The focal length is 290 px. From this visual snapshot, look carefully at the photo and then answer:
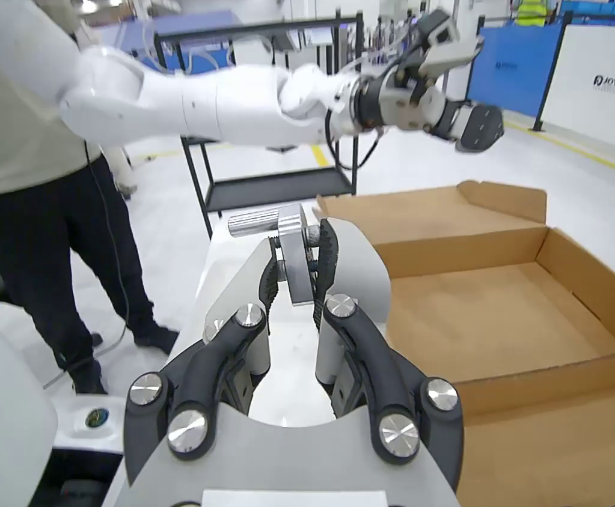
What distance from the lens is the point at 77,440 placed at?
58.0cm

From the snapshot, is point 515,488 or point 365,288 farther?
point 515,488

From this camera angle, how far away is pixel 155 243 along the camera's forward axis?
1.936 metres

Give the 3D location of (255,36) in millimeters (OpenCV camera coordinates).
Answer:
(-207, -815, 1044)

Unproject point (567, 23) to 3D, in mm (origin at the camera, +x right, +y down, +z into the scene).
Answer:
(2739, -2408, 2684)

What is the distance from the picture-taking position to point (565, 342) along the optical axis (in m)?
0.353

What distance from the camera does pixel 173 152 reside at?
11.396ft

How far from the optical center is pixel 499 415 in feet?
0.969

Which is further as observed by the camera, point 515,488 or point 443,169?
point 443,169

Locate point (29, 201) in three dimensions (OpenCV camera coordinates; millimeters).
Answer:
(-644, -117, 641)

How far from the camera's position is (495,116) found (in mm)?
324

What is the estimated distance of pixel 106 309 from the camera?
141.3cm

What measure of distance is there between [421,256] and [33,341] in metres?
1.667

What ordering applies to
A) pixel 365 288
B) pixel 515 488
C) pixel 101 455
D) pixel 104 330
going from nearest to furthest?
pixel 365 288
pixel 515 488
pixel 101 455
pixel 104 330

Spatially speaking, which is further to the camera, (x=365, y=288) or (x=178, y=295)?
(x=178, y=295)

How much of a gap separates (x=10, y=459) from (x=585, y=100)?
4334mm

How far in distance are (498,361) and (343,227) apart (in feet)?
1.103

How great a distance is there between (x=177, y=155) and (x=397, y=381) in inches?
152.04

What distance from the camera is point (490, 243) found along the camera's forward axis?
0.447m

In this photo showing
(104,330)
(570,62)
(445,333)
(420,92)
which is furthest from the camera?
(570,62)

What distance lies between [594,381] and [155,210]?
8.530 feet

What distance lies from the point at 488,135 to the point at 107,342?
4.950ft

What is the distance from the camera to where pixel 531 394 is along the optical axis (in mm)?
287
